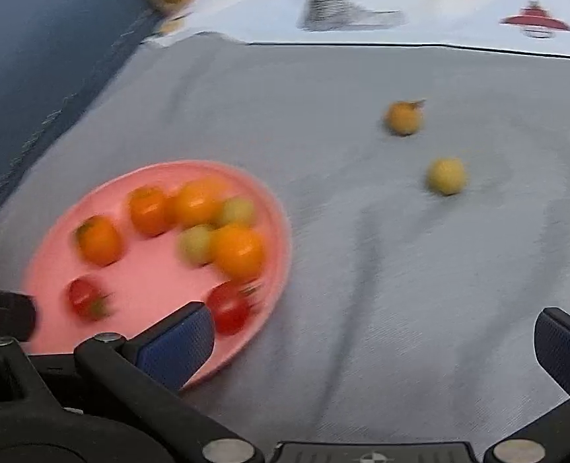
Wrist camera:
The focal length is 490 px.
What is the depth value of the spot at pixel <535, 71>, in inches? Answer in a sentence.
From the lens, the spot at pixel <535, 71> is about 16.4in away.

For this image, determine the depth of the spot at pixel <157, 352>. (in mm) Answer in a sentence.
In camera coordinates, the spot at pixel <157, 352> has a depth of 108mm.

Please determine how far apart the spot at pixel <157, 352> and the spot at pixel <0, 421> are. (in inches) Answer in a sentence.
The real-world distance between the spot at pixel <157, 352> and the spot at pixel <0, 421> is approximately 1.9in.

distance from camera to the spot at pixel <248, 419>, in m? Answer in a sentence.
Measured from the camera, the spot at pixel <248, 419> is 0.265m away.

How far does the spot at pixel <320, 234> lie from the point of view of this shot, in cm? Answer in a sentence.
The spot at pixel <320, 234> sits 34.4cm from the camera.

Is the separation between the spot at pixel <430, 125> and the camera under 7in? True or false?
False

